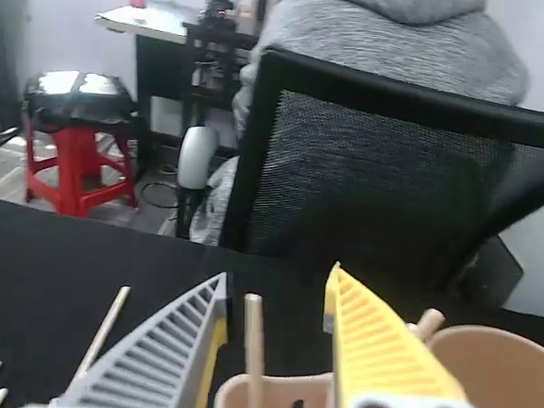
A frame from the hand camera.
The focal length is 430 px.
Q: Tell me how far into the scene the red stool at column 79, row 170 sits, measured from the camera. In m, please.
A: 1.476 m
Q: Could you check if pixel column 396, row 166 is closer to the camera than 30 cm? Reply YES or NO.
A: NO
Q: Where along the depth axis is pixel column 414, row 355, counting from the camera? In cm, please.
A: 9.3 cm
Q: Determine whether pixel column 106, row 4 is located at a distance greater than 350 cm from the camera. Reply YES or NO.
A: NO
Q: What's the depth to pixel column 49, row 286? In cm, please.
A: 40.0 cm
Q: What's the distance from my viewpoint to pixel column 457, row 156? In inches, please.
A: 20.3 in
